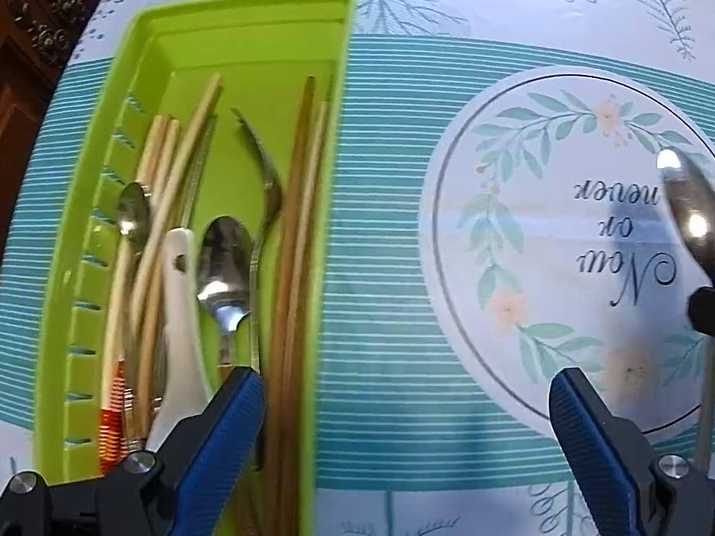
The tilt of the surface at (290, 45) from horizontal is 84 deg.
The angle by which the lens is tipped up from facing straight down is 14 deg.
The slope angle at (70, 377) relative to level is 82 deg.
